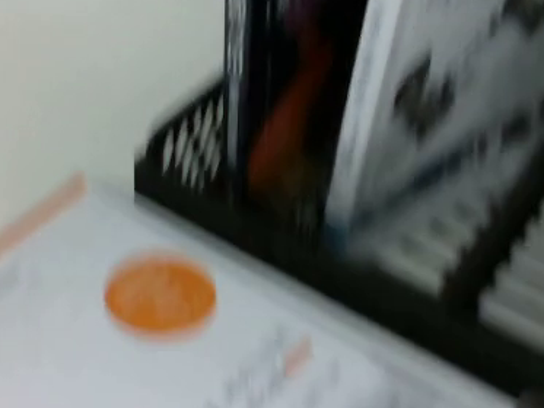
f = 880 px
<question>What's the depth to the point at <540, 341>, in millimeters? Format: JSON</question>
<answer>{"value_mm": 484}</answer>
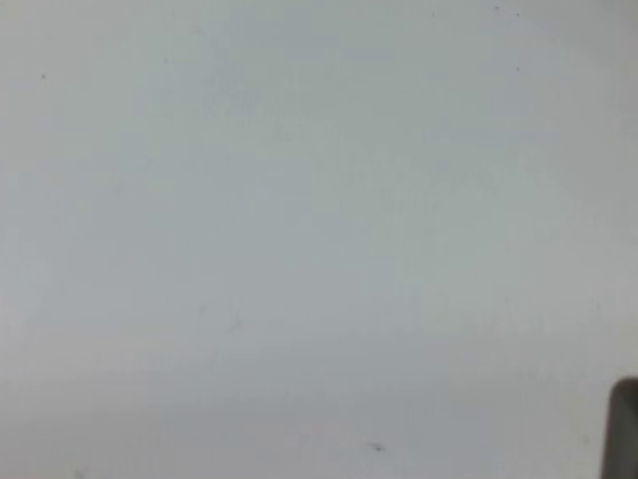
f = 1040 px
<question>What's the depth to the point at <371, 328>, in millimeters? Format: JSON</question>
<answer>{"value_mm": 333}</answer>
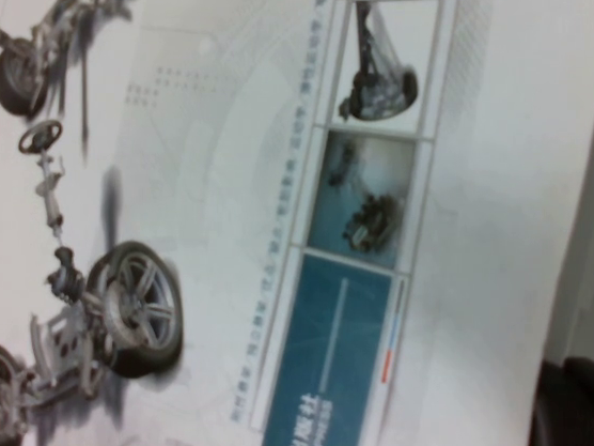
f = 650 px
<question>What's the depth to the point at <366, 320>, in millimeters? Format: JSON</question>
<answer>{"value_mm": 118}</answer>
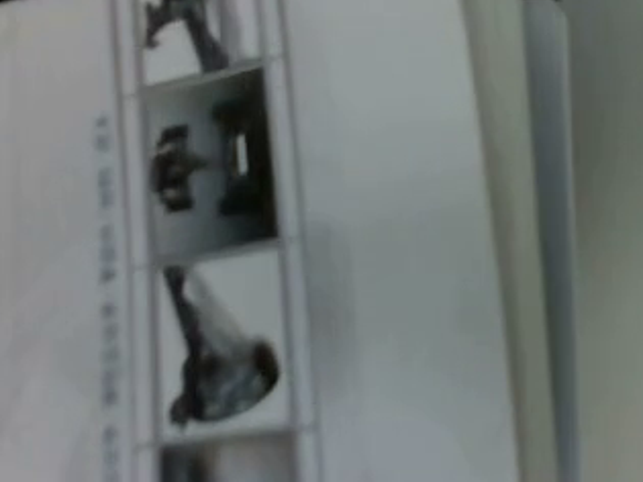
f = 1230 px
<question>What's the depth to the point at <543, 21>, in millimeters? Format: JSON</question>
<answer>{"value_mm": 208}</answer>
